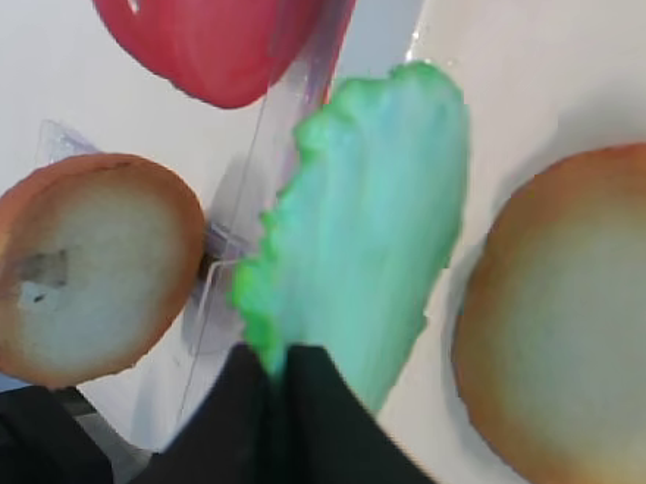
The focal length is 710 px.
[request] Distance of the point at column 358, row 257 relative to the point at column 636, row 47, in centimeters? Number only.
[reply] 11.2
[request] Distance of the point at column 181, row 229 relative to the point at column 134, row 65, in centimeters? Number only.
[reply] 10.6
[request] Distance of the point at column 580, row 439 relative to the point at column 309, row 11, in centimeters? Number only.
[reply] 16.2
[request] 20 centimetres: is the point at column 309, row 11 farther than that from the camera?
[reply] Yes
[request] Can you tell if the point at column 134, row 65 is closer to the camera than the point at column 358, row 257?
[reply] No
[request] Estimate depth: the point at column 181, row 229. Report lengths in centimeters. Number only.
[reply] 28.5
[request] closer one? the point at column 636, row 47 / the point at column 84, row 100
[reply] point at column 636, row 47
